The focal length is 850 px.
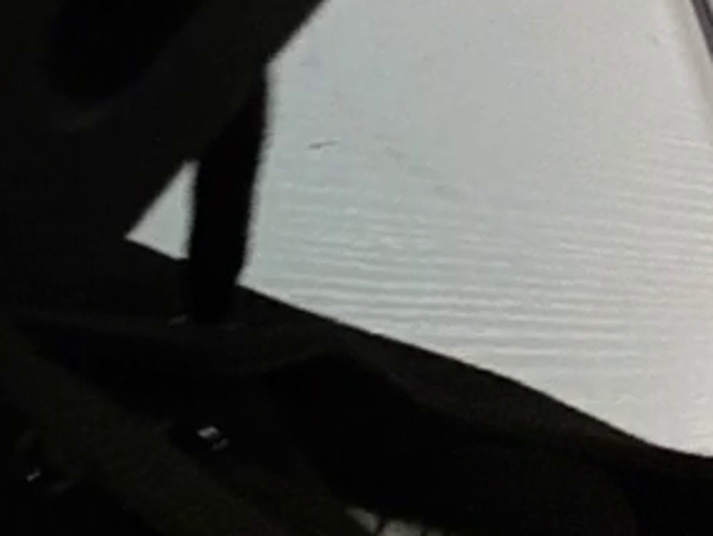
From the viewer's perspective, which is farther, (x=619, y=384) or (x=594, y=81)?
(x=594, y=81)

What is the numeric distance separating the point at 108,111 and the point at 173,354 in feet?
0.17

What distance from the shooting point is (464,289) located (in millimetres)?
198

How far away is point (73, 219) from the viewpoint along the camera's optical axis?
0.05 meters

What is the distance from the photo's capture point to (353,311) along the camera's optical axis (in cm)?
18.5

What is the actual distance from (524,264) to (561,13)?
0.10m

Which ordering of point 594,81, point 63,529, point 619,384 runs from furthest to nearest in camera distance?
point 594,81, point 619,384, point 63,529

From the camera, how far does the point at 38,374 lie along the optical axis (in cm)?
9.4

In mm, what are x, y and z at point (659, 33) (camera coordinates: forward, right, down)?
(271, 105, -77)

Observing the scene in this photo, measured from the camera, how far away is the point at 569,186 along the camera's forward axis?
22.4 cm

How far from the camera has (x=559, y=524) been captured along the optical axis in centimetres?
14.0

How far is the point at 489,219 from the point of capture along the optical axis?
20.9cm

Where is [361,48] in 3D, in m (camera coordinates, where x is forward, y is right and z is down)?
(0.218, 0.002, -0.057)

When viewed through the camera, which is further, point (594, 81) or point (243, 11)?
point (594, 81)

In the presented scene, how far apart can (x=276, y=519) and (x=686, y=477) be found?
0.212 feet

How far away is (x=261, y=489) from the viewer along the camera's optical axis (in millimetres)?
98

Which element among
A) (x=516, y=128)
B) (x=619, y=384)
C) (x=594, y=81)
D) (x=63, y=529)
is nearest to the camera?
(x=63, y=529)

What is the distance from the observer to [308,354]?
0.10 metres

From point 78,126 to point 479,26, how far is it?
207 mm

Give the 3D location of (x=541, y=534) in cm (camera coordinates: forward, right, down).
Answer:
(14.3, 3.2, 4.7)

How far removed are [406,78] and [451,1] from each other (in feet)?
0.12
